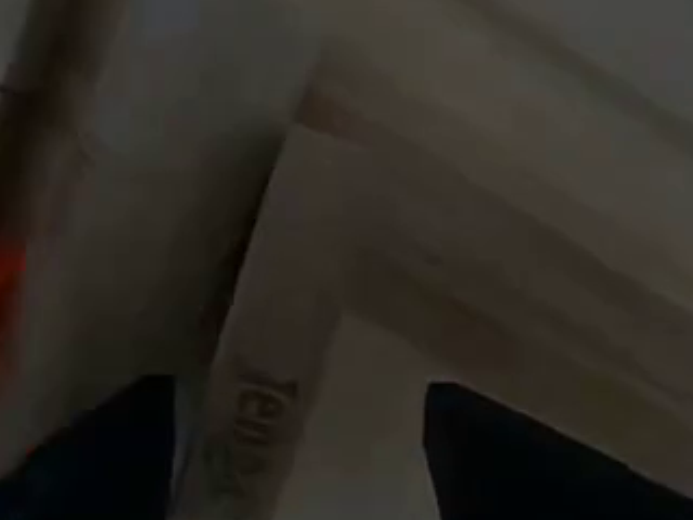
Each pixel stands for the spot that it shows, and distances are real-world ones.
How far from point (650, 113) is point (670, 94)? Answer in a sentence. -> I get 0.004 m.
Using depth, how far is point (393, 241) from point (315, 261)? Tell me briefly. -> Best guess: 0.029 m.
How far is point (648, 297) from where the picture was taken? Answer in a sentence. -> It's about 0.121 m away.
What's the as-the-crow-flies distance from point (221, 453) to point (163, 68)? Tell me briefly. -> Roughly 0.052 m in a straight line.
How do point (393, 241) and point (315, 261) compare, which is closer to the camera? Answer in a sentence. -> Point (315, 261) sits closer.
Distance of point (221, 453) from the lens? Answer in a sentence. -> Point (221, 453) sits about 0.094 m away.
